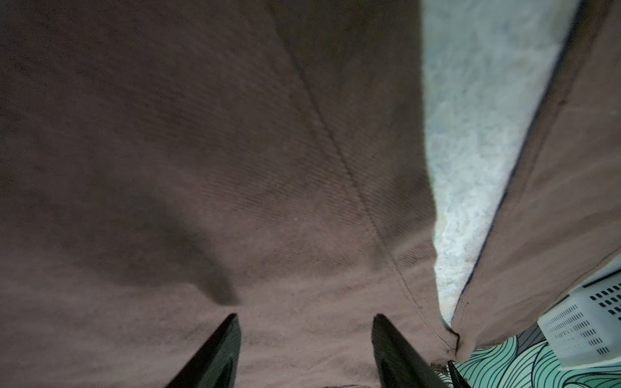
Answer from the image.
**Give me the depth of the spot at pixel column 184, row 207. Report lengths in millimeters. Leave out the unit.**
60

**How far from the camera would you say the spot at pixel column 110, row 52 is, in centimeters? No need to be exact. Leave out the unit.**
4

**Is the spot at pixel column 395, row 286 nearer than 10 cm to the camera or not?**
No

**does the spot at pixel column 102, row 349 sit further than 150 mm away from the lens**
No

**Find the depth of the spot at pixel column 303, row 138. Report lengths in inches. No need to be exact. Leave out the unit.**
2

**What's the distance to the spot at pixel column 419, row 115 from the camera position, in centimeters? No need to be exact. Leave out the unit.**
6

